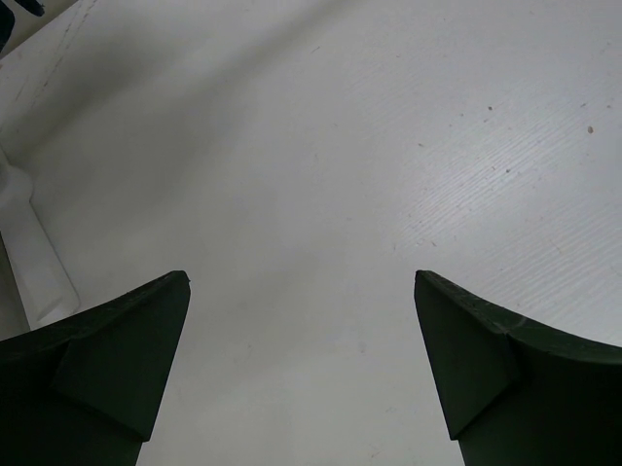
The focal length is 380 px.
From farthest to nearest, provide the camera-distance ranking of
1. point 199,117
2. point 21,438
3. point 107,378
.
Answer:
point 199,117 > point 107,378 > point 21,438

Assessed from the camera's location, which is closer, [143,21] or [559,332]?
[559,332]

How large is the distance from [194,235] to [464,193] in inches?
9.63

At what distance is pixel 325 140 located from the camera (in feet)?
1.153

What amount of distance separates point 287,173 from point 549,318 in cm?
24.2

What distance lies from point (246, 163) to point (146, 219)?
0.379ft

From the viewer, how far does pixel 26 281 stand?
374 mm

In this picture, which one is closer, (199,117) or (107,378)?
(107,378)

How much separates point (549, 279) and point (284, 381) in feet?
0.722

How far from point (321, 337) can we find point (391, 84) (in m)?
0.234

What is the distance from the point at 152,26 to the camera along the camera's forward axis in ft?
1.440

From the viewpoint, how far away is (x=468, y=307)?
10.1 centimetres

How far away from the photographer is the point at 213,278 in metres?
0.346

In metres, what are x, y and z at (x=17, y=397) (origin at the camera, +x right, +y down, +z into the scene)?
(-0.051, 0.029, 0.066)

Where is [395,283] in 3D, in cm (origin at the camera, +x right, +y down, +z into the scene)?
(6.8, 4.1, 30.7)

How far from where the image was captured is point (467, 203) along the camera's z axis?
30.8 cm

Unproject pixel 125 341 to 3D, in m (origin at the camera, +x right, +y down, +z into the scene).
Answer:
(-0.050, 0.030, 0.102)

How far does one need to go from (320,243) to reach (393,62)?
0.183 metres

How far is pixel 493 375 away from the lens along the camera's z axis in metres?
0.085

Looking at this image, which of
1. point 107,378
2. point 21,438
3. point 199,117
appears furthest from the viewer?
point 199,117

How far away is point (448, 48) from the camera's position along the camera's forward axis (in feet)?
1.130

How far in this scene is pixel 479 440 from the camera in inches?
3.64

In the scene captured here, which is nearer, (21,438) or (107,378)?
(21,438)
